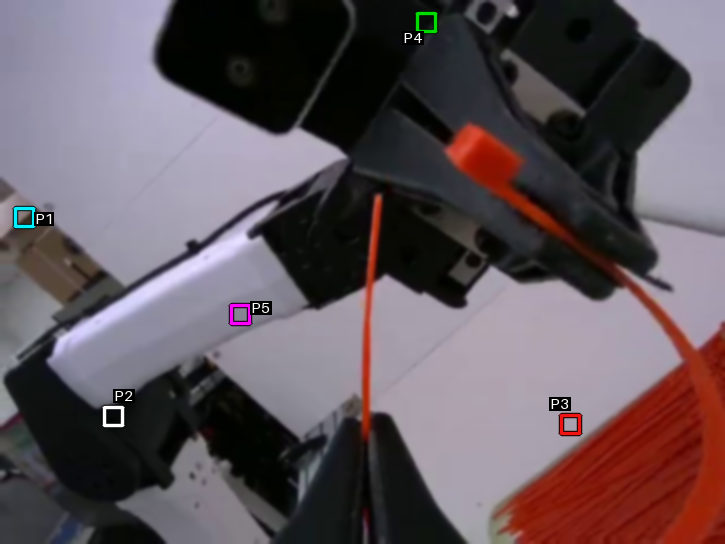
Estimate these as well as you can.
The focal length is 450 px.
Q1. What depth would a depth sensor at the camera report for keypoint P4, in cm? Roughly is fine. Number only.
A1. 14

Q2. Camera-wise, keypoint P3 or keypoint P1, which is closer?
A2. keypoint P3

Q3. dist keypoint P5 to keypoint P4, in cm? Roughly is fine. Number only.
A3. 18

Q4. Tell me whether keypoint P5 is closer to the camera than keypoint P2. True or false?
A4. True.

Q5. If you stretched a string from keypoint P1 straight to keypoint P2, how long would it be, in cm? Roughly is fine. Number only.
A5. 286

